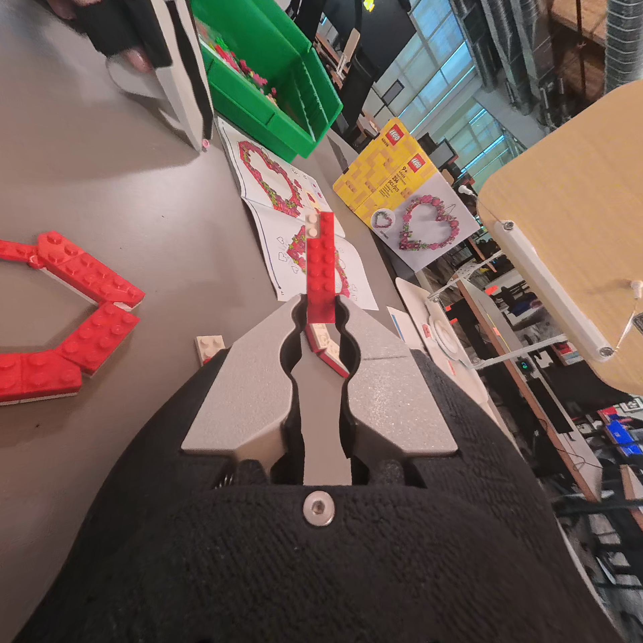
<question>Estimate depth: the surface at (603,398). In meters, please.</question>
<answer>1.817 meters</answer>
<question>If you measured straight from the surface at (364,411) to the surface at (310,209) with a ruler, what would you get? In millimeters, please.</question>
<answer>342 millimeters</answer>
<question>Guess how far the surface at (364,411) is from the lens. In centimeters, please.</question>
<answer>7.3 centimeters</answer>
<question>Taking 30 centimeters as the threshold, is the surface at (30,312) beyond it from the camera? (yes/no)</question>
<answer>no</answer>
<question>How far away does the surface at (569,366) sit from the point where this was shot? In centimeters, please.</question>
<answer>213.3 centimeters</answer>
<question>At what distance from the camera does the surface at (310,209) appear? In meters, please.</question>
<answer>0.365 meters</answer>
